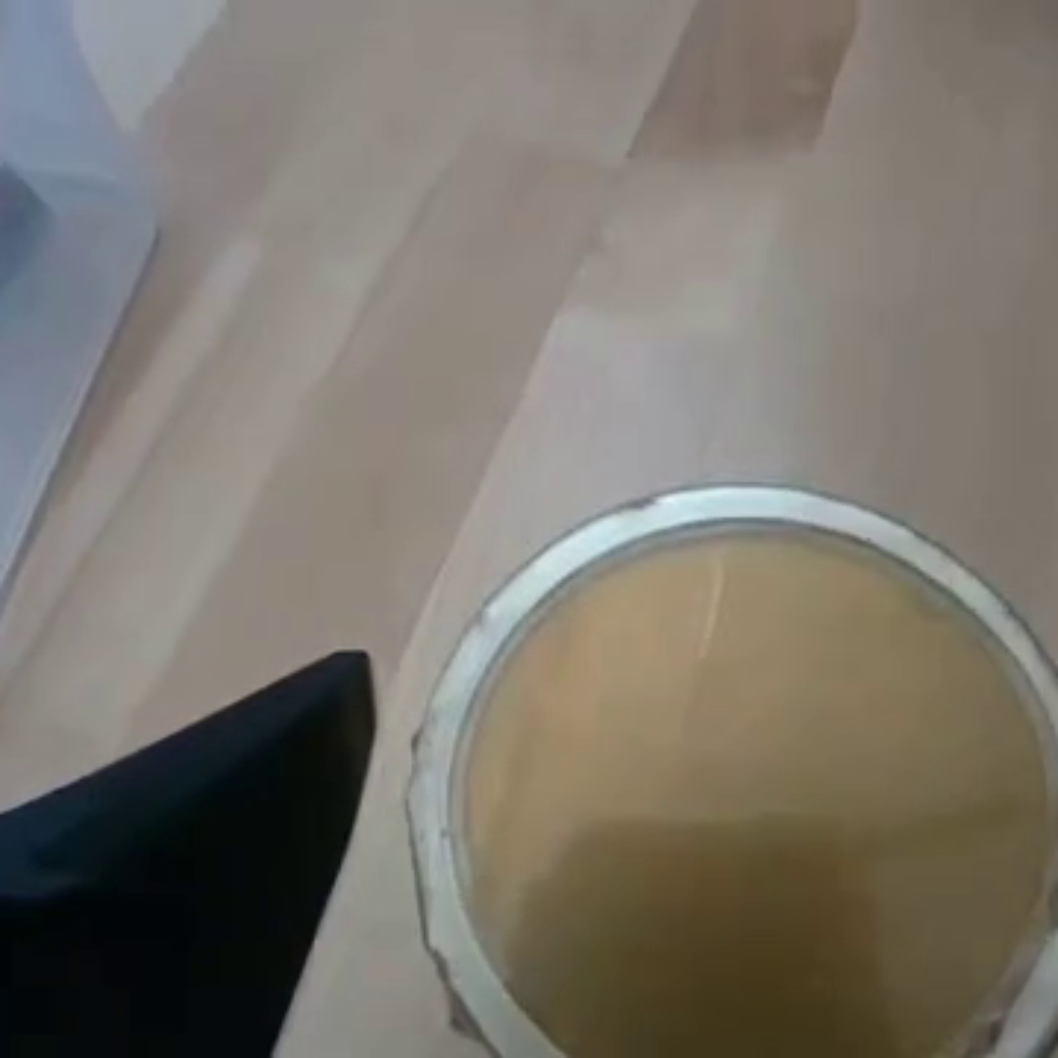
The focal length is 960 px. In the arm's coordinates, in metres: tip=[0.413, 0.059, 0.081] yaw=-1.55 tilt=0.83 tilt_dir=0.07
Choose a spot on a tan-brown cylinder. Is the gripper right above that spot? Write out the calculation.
Tan-brown cylinder: at (745, 780)
Going straight down, the gripper lands at: (693, 705)
Offset right in the image: about 0.004 m
Offset up in the image: about -0.014 m
Image right, in the arm's axes = (cos(yaw), sin(yaw)) = (cos(-1.55), sin(-1.55)) = (0.021, -1.000)
Image up, in the arm's axes = (-sin(yaw), cos(yaw)) = (1.000, 0.021)
Move = offset right * image right + offset up * image up = 0.004 * (0.021, -1.000) + (-0.014) * (1.000, 0.021) = (-0.014, -0.004) m
Target = tip + move = (0.413, 0.059) + (-0.014, -0.004) = (0.399, 0.055) m
Distance to move = sqrt((-0.014)^2 + (-0.004)^2) = 0.015 m
Lined up (within 0.02 m)? 0.015 < 0.02, so yes
